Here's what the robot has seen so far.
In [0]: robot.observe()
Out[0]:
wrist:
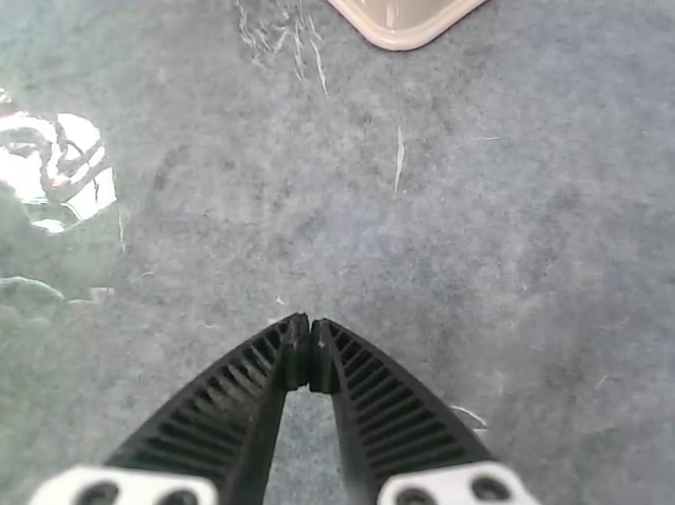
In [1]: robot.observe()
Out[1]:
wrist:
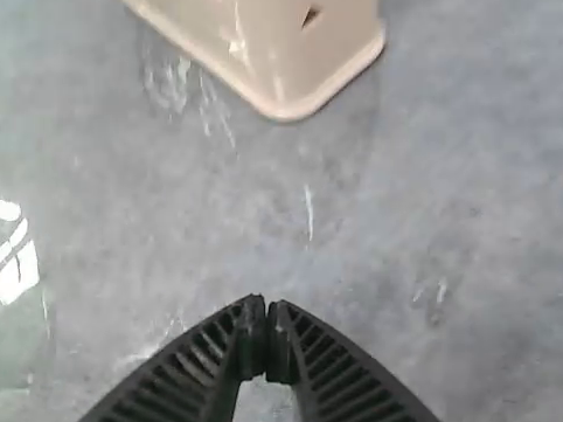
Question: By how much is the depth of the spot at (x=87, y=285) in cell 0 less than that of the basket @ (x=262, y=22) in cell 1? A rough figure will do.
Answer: 3 centimeters

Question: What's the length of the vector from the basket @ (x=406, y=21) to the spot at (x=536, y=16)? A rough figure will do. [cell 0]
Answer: 5 centimeters

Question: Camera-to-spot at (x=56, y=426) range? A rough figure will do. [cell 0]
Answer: 16 centimeters

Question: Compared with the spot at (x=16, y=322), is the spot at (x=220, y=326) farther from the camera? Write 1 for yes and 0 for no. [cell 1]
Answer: 0

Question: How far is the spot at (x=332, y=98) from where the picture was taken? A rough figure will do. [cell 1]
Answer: 24 centimeters

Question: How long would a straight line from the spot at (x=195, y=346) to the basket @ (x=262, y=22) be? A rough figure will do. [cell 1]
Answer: 13 centimeters

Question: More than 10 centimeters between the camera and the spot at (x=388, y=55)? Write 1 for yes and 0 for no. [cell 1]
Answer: 1

